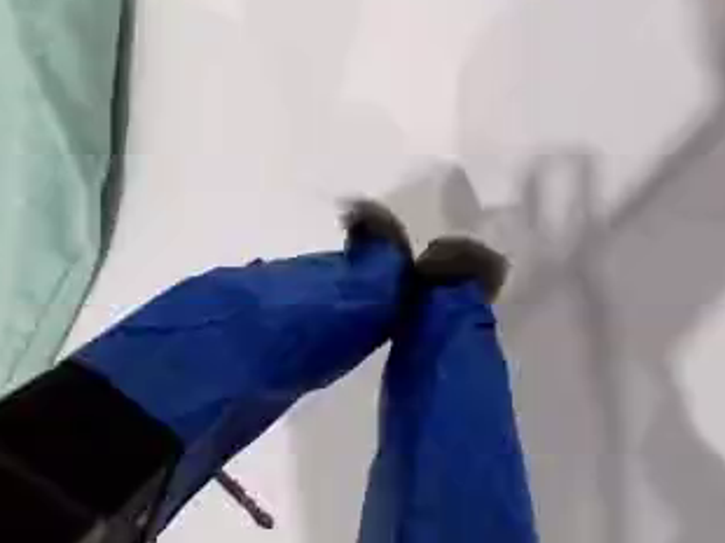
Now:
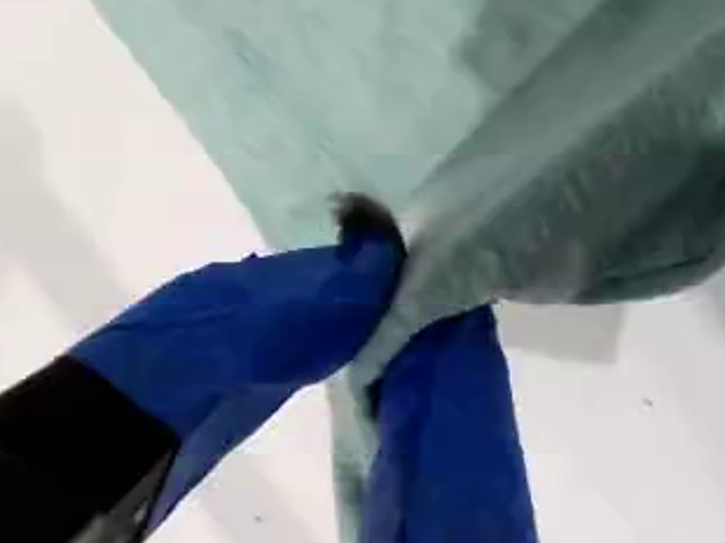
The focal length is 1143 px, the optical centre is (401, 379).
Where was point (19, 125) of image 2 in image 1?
out of view
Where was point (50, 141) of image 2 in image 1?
out of view
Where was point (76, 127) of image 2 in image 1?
out of view
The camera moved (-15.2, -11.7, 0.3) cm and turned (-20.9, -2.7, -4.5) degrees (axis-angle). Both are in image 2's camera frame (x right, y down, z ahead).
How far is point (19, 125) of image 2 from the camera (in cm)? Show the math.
In image 1: out of view, so can't triangulate
Estimated depth ≈ 33.7 cm
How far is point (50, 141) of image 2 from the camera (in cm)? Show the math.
In image 1: out of view, so can't triangulate
Estimated depth ≈ 33.2 cm
